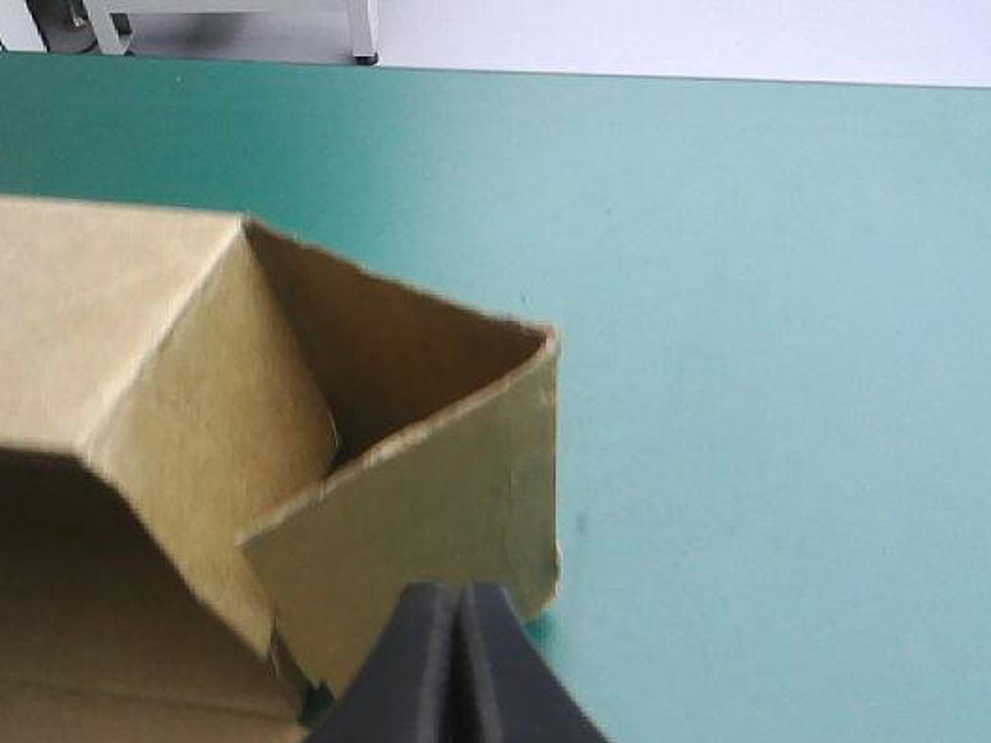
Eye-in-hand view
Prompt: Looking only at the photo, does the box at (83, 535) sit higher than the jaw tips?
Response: Yes.

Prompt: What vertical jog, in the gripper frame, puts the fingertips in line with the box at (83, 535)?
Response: The gripper should go 0.139 m down.

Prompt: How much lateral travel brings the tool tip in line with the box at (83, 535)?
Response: It comes to 0.171 m to the left.

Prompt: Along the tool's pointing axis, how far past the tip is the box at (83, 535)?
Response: 0.285 m more.

